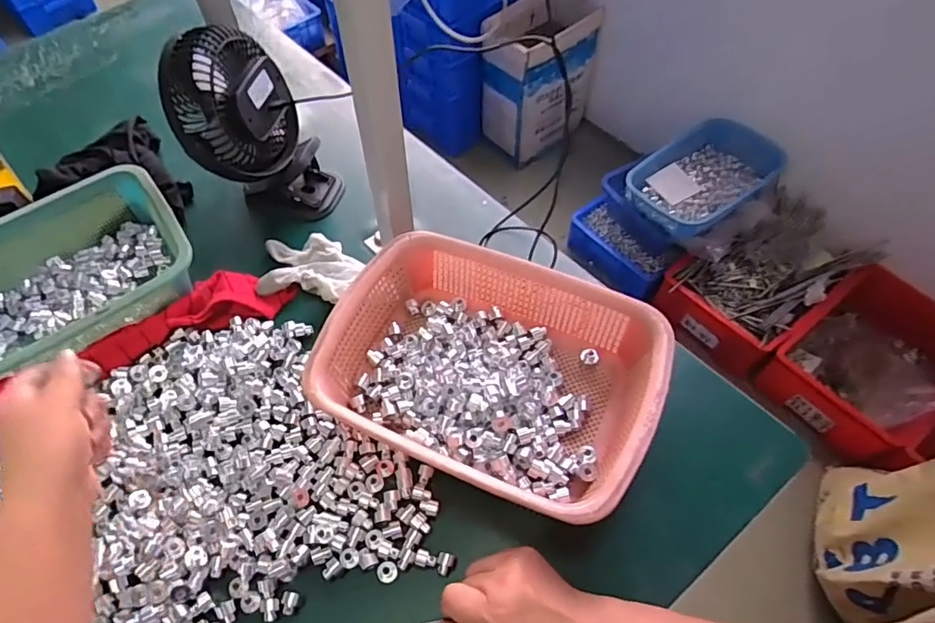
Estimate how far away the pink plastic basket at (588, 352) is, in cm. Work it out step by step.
Edges: (332, 309), (654, 438)
True span ~ 32.8 cm
Apparent span = sqrt((654 - 332)**2 + (438 - 309)**2) = 347 px
Focal length ~ 530 px
Depth = focal length * true span / apparent span = 530 * 32.8 / 347 = 50.1 cm
